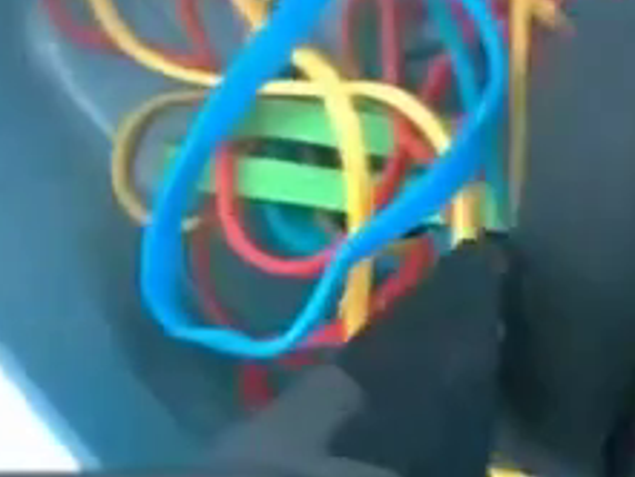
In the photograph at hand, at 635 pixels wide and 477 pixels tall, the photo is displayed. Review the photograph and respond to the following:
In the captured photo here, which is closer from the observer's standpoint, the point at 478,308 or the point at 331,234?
the point at 478,308

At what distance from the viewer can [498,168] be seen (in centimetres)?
12.7

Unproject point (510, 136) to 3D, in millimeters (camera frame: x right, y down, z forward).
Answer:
(27, -14, 127)

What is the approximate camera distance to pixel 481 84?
13.0 centimetres

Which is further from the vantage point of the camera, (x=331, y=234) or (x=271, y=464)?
(x=331, y=234)

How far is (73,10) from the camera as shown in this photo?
17.5cm

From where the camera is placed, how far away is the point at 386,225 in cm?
12.6

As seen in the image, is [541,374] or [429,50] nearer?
[541,374]

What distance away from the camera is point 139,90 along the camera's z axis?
0.578 feet

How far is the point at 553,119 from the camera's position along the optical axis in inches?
3.50

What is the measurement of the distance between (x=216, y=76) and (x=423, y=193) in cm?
5.8

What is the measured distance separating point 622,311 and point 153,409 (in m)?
0.089

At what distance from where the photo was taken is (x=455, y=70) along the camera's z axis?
5.15 inches

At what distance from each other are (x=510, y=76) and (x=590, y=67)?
0.139 ft

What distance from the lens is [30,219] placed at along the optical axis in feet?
0.563

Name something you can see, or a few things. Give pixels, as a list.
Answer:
- dark band (619,90)

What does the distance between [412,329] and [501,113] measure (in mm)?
55

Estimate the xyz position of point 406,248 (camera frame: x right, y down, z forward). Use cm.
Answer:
(1.3, 0.1, 13.5)
